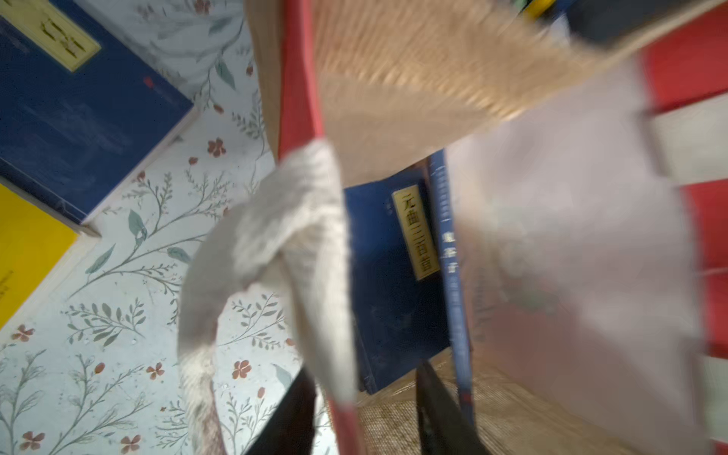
<question>how much further forward from fingertips to the single blue book
Use cm. Round it.</question>
<answer>Roughly 16 cm.</answer>
<question>To center the single blue book on the gripper's axis, what sideways and vertical motion is required (cm)? Round it.</question>
<answer>Left: 23 cm, up: 7 cm.</answer>
